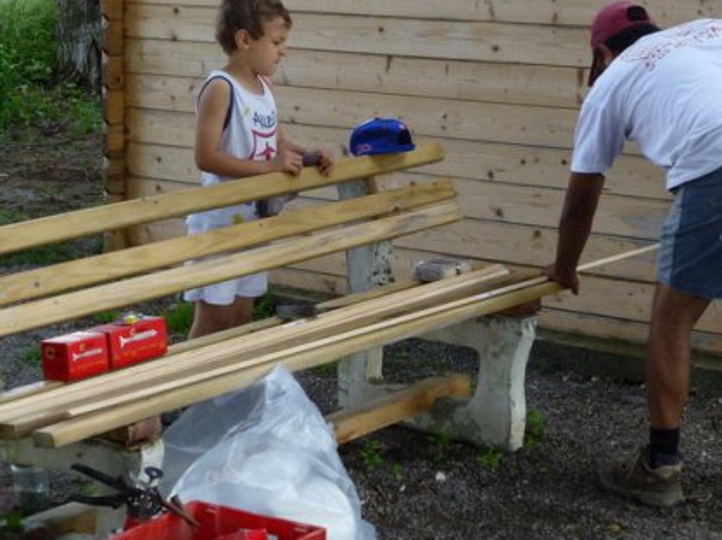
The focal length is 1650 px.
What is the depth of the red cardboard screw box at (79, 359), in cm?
453.1
